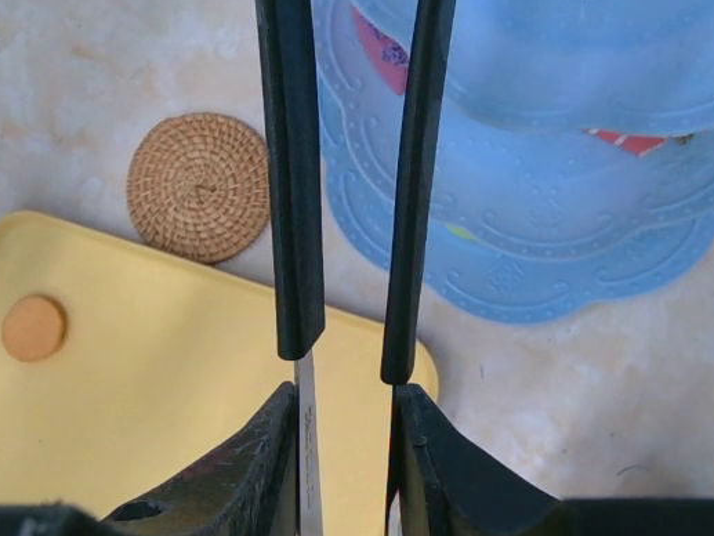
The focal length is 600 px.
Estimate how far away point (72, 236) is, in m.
0.38
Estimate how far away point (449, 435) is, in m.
0.10
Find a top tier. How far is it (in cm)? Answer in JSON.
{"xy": [627, 53], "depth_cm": 15.5}
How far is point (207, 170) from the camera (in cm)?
37.8
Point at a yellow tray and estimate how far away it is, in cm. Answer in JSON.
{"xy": [75, 428], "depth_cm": 38.2}
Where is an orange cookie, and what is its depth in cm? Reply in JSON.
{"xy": [35, 319], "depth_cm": 37.9}
